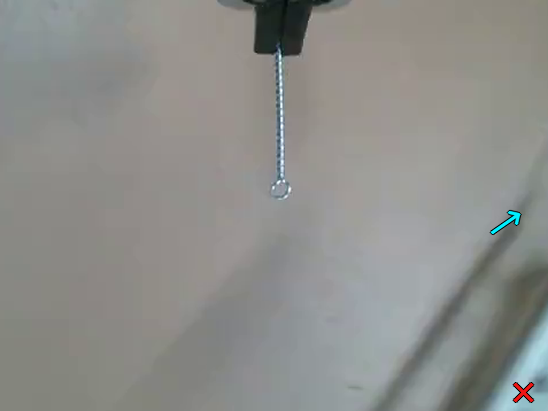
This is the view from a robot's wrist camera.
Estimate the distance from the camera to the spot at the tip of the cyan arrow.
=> Roughly 26.2 cm.
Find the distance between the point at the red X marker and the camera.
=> The point at the red X marker sits about 21.4 cm away.
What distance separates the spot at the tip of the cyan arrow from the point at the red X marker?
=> Somewhere around 9.8 cm.
